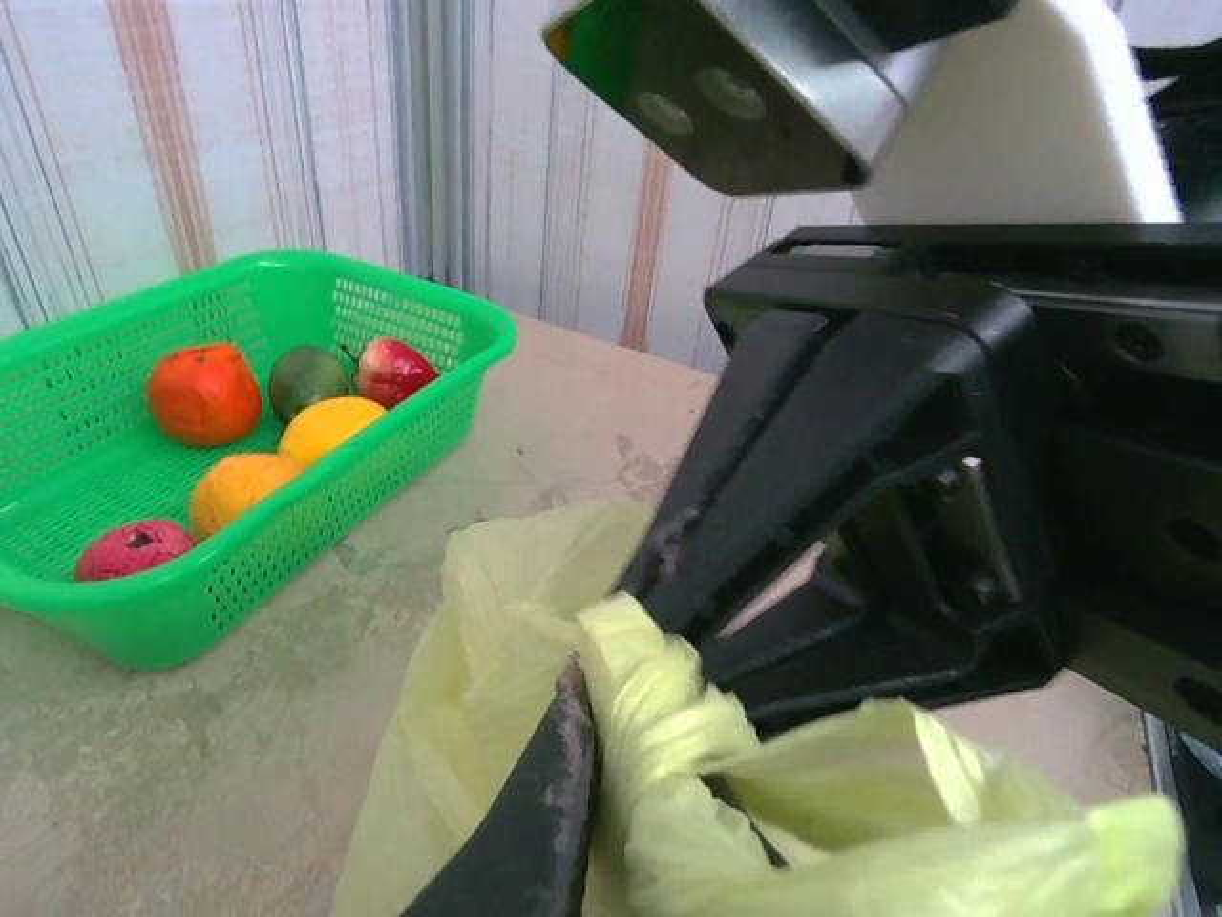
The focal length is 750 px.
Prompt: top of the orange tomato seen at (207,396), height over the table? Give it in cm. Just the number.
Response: 7.2

